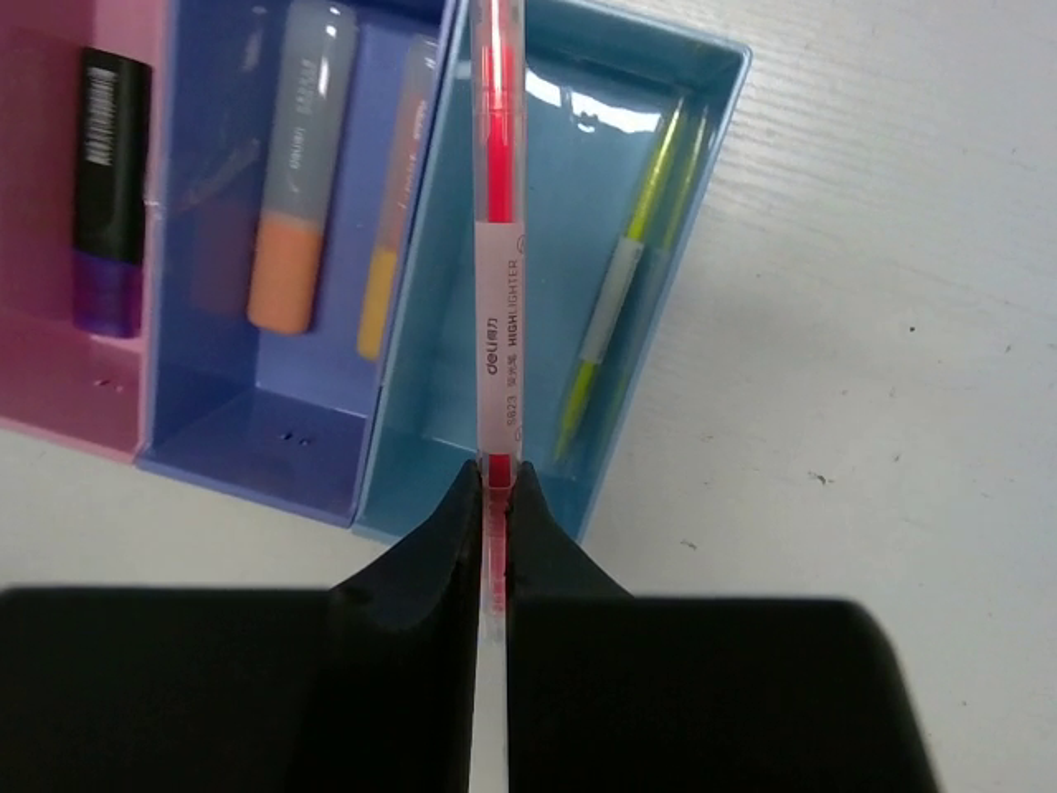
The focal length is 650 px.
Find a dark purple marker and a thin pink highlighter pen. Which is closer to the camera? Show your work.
Dark purple marker: at (109, 184), depth ≈ 24.1 cm
Thin pink highlighter pen: at (492, 248), depth ≈ 11.9 cm
Depths: 11.9 < 24.1
Closer to the camera: thin pink highlighter pen
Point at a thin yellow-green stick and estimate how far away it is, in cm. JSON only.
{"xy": [615, 288], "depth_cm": 24.3}
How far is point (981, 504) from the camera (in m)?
0.267
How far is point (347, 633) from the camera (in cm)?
3.9
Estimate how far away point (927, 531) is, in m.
0.273
